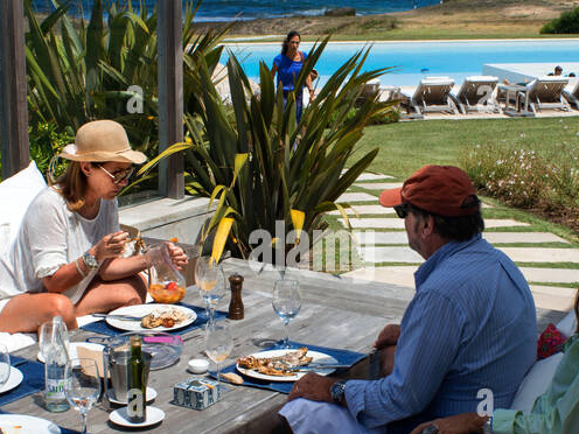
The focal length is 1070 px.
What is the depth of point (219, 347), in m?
3.526
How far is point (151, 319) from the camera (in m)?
3.830
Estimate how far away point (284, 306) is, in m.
3.572
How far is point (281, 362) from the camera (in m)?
3.430
